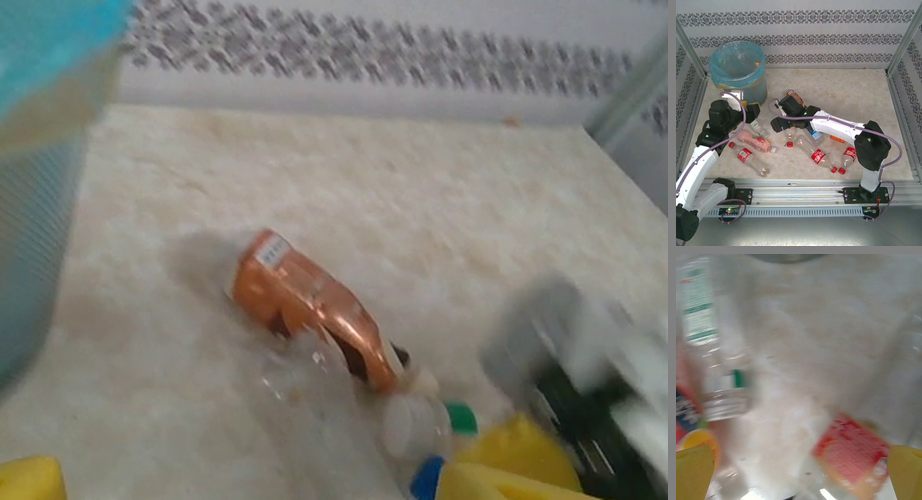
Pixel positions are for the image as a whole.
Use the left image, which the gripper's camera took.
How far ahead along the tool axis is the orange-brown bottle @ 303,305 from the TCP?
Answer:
I'd say 28 cm.
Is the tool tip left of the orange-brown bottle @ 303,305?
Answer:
Yep
